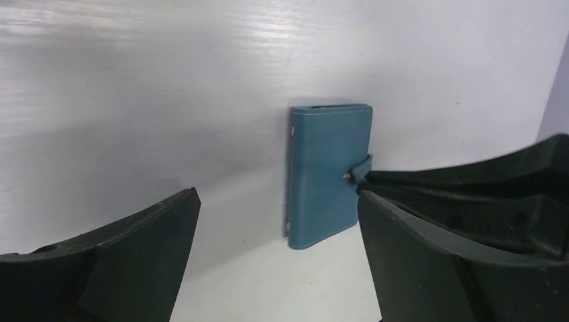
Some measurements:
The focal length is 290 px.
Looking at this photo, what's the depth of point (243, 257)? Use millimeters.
approx. 210 millimeters

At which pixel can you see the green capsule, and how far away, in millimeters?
No green capsule in view, so I can't say.

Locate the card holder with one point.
(325, 175)

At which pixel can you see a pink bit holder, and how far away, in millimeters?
The camera can't see the pink bit holder from here.

